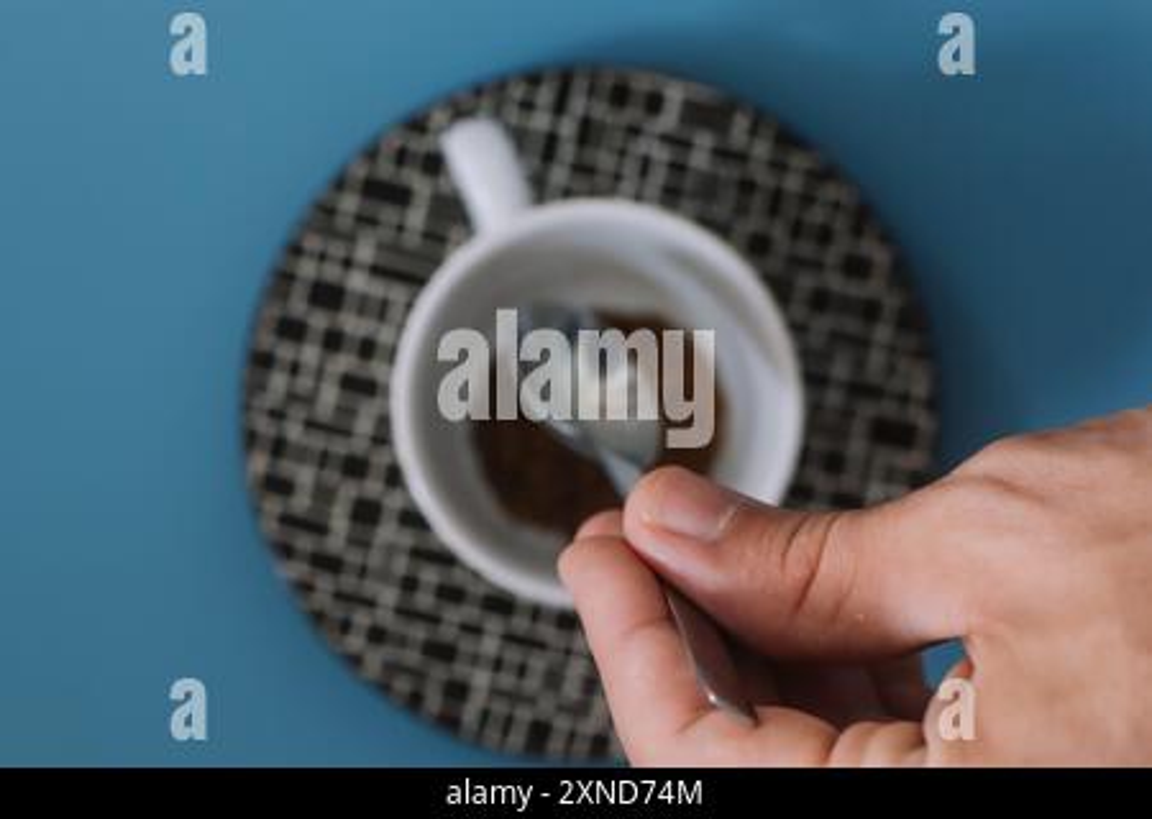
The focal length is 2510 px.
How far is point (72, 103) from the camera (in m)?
0.518
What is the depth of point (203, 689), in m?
0.526
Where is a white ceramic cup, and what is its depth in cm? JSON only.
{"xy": [582, 280], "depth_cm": 49.8}
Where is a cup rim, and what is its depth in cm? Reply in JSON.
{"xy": [497, 244], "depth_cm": 46.2}
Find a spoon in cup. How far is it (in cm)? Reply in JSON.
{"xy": [625, 469], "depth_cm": 49.1}
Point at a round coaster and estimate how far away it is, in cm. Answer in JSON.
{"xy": [372, 300], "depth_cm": 49.4}
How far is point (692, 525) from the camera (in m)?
0.423
